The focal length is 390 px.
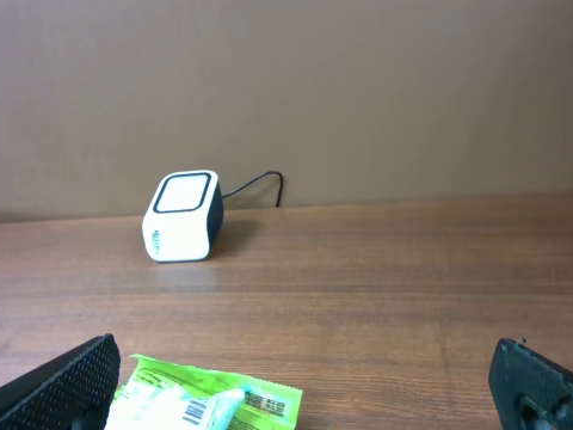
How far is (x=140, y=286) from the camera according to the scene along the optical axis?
0.482 metres

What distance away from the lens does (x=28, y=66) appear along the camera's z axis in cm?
61.1

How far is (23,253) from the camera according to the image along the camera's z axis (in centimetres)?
61.1

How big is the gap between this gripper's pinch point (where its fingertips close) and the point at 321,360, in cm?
25.8

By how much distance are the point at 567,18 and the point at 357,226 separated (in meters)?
0.373

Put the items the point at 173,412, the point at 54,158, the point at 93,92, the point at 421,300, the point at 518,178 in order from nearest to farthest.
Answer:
the point at 173,412 < the point at 421,300 < the point at 518,178 < the point at 93,92 < the point at 54,158

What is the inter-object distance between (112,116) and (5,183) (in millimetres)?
269

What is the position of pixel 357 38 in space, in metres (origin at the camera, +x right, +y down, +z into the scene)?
(0.097, -0.238, 0.516)

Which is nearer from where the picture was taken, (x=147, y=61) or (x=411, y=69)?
(x=411, y=69)

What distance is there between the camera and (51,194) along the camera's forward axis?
2.344ft

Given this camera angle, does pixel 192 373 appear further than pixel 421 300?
No

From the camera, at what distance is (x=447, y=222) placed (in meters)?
0.519

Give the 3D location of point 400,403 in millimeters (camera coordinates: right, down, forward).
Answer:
(86, 141, 285)

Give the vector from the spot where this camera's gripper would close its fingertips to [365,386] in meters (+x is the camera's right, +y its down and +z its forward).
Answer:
(0.059, 0.101, 0.208)

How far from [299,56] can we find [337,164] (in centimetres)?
16.7

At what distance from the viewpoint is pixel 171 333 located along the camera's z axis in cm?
39.3

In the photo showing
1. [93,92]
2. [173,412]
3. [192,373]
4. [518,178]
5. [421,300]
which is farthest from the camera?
[93,92]

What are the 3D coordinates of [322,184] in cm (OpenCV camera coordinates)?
(6.0, -4.9, 62.1)

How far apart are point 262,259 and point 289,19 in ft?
1.060

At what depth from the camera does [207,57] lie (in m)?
0.561

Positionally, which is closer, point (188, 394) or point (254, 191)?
point (188, 394)

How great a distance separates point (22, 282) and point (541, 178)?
750mm

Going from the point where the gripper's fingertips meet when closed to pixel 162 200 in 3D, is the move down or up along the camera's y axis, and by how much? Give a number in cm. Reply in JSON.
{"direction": "up", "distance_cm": 5.5}

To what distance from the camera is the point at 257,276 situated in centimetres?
46.5

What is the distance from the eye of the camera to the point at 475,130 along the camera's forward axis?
0.543m

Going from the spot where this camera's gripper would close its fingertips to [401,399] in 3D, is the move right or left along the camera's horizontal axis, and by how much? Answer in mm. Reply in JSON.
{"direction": "right", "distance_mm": 83}

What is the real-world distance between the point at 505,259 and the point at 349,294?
0.185m
